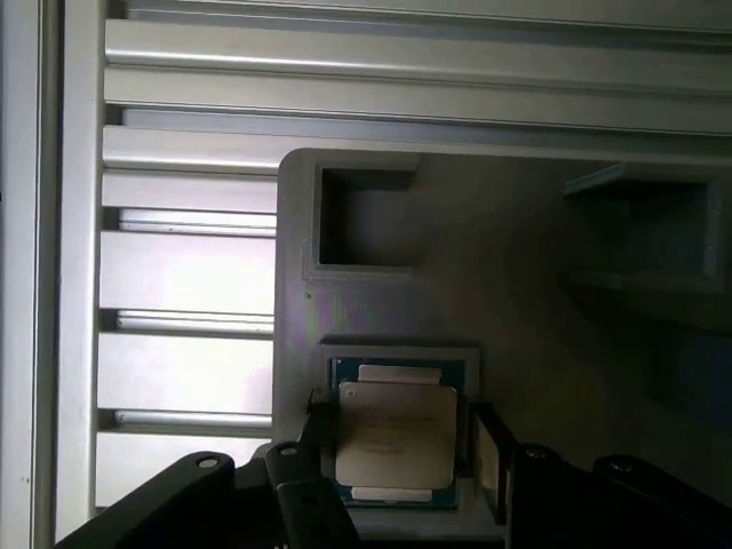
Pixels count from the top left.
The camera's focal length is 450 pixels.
Q1. Find out if the point at 606,384 is farther than 0.4 meters from the camera
True or false?
A1. false

Q2. What's the camera depth reading for the point at 673,382, in m? Just the number.
A2. 0.159

Q3. So how far away from us is the point at 8,217 in this picture, in m? Just the number.
A3. 0.169

Q4. Quick one: depth of the point at 418,324, in m? Just the number.
A4. 0.170

Q5. For this image, determine the depth of the point at 95,190. Measure in m. Just the number.
A5. 0.171

